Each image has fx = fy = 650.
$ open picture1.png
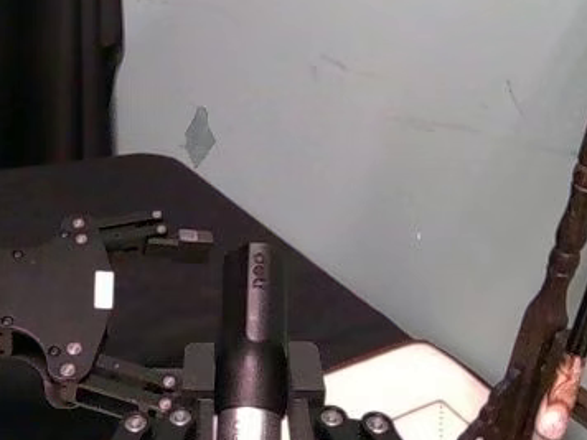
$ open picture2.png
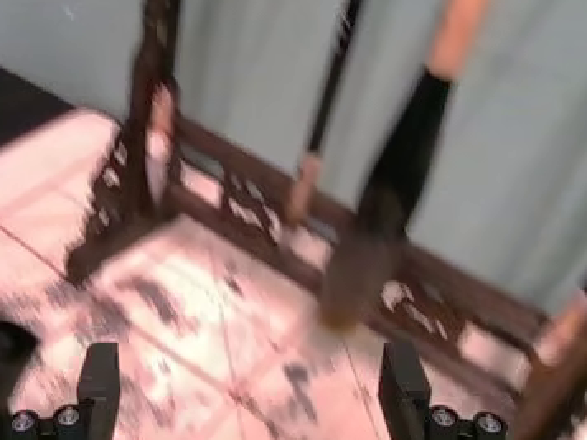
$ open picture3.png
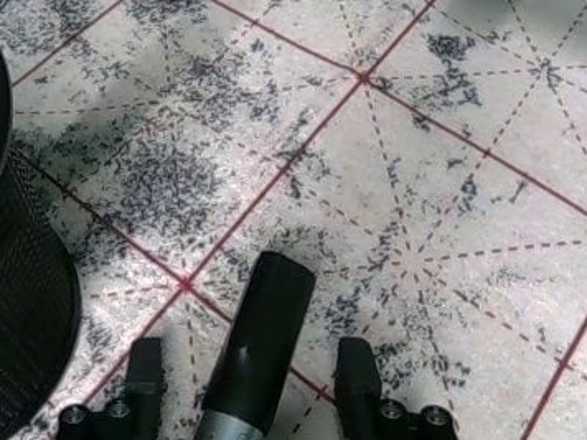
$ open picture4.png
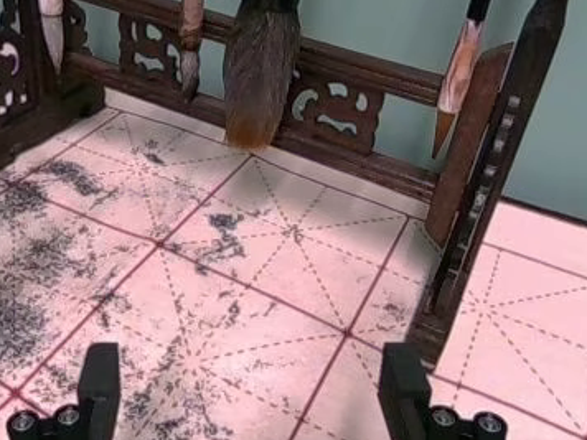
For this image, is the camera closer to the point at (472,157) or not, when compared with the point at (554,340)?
yes
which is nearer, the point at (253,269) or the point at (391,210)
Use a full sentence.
Between the point at (253,269) and the point at (391,210), the one that comes first in depth is the point at (253,269).
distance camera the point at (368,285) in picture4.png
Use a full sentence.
From where the picture was taken, the point at (368,285) in picture4.png is about 31.9 centimetres away.
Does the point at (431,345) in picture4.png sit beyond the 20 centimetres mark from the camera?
yes
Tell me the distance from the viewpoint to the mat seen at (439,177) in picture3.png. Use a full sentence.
From the lens, the mat seen at (439,177) in picture3.png is about 22.1 centimetres away.
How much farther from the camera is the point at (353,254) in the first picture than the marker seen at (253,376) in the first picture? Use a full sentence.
From the viewpoint, the point at (353,254) in the first picture is farther than the marker seen at (253,376) in the first picture by approximately 40.5 centimetres.
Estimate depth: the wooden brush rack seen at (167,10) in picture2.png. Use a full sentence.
The camera sees the wooden brush rack seen at (167,10) in picture2.png at a depth of 28.5 centimetres.
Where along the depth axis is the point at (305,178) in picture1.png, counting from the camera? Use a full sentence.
In camera coordinates, the point at (305,178) in picture1.png has a depth of 60.3 centimetres.
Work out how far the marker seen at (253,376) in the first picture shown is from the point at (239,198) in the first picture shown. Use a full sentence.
The segment joining the marker seen at (253,376) in the first picture shown and the point at (239,198) in the first picture shown has a length of 54.5 centimetres.
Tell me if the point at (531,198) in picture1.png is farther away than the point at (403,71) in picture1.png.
no
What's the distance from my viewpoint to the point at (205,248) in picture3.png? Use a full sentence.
The distance from the camera to the point at (205,248) in picture3.png comes out to 20.0 centimetres.
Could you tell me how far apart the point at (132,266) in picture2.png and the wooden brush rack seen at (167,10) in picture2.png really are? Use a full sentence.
As the crow flies, the point at (132,266) in picture2.png to the wooden brush rack seen at (167,10) in picture2.png is 17.3 centimetres.
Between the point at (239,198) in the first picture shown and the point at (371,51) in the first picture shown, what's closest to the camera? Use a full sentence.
Measured from the camera, the closer of the point at (239,198) in the first picture shown and the point at (371,51) in the first picture shown is the point at (371,51) in the first picture shown.
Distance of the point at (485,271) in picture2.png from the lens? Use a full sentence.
Along the camera's viewing axis, the point at (485,271) in picture2.png is 41.4 centimetres out.
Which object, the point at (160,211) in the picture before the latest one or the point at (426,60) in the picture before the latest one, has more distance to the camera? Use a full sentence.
Of the point at (160,211) in the picture before the latest one and the point at (426,60) in the picture before the latest one, the one farther from the camera is the point at (426,60) in the picture before the latest one.
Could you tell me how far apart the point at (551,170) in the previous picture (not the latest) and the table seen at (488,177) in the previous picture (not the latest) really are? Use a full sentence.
The table seen at (488,177) in the previous picture (not the latest) lies at a distance from the point at (551,170) in the previous picture (not the latest) of about 2.2 centimetres.
